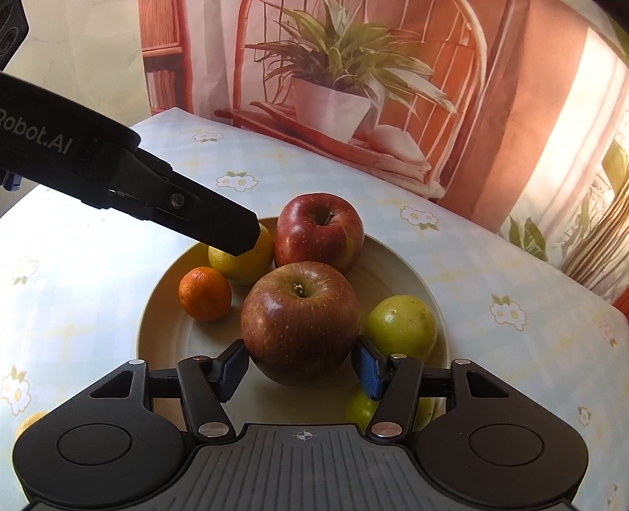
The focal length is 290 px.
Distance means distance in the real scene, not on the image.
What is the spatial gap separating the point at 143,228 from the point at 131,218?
0.025 m

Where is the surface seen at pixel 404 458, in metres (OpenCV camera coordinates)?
(0.020, 0.036, 0.046)

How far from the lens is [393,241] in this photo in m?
0.264

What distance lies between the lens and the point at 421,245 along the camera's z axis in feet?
0.867

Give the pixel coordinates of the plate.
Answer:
(397, 252)

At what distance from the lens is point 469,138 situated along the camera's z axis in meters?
0.324

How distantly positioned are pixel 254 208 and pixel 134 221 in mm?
123

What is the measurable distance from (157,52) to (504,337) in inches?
31.10

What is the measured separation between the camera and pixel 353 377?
0.570ft

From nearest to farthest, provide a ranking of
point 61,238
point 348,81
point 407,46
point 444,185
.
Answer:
point 61,238, point 407,46, point 348,81, point 444,185

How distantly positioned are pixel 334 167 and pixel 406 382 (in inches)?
12.20

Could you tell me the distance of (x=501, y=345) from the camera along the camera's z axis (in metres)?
0.198

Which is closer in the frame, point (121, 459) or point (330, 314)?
point (121, 459)

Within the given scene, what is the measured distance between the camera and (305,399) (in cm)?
16.4

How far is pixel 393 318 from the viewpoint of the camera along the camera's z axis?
6.25 inches

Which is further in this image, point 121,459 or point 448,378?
point 448,378

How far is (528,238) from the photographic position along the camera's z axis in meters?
0.365

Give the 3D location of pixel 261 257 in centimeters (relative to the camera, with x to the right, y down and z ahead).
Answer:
(-2.6, -1.1, 19.0)
